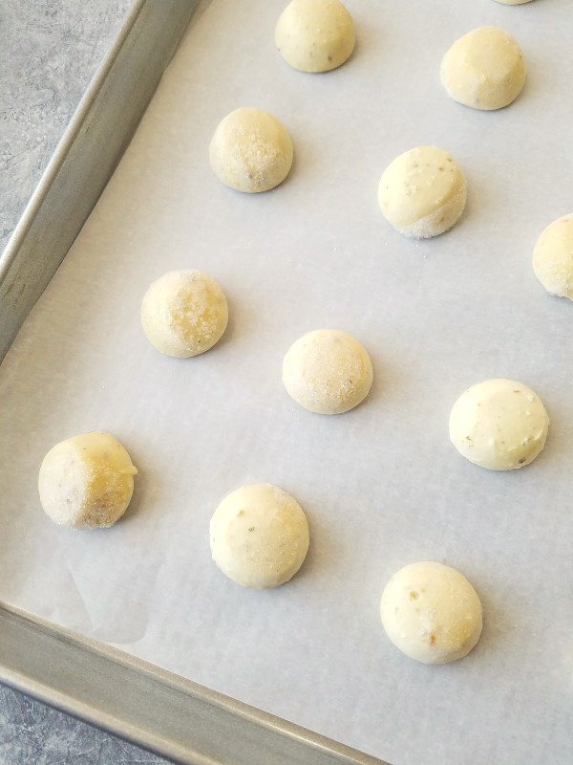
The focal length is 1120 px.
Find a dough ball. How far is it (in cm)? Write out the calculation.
Pixel: (259, 536)
Endpoints: (257, 484), (262, 589)
Size in the image = sqrt((262 - 257)**2 + (589 - 484)**2) = 105 px
True size ~ 4.4 cm
Distance = focal length * true size / size in the image = 1120 * 4.4 / 105 = 46.9 cm
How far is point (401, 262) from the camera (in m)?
0.50
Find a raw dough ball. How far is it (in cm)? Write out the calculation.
Pixel: (431, 613)
Endpoints: (393, 575), (469, 651)
Size in the image = sqrt((469 - 393)**2 + (651 - 575)**2) = 107 px
True size ~ 4.4 cm
Distance = focal length * true size / size in the image = 1120 * 4.4 / 107 = 46.1 cm
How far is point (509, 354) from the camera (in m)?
0.49
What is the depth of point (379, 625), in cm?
46.8
